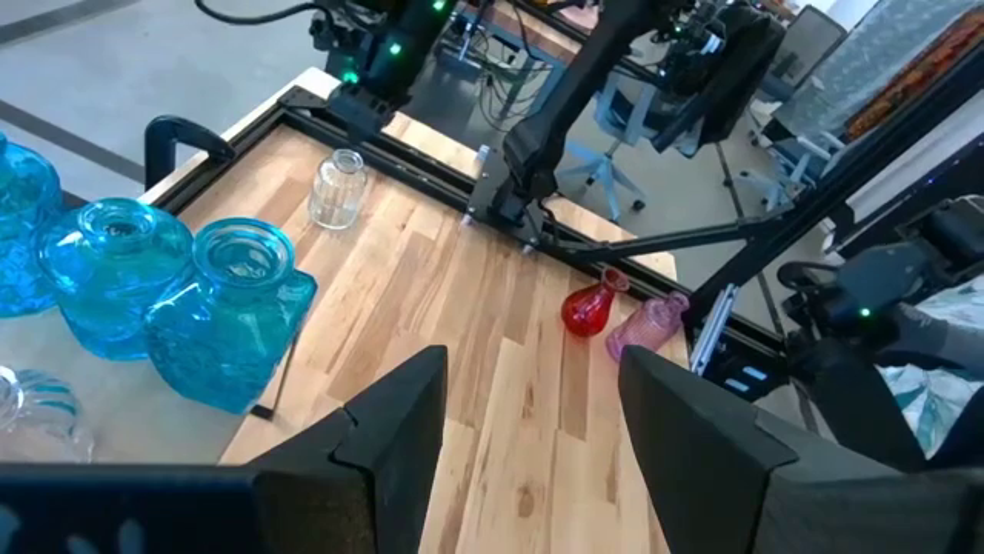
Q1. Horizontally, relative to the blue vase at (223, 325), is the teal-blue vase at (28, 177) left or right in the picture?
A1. Left

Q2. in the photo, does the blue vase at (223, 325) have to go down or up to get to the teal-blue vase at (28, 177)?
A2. Up

